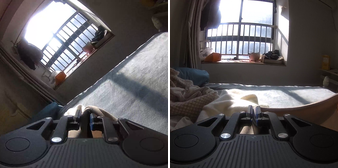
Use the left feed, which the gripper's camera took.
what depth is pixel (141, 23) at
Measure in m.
0.994 metres

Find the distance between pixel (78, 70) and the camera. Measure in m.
1.549 metres

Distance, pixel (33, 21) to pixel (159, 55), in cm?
244.5 centimetres

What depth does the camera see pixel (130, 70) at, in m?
0.542 metres

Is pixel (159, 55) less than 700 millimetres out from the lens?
yes

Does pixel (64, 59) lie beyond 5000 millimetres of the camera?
no

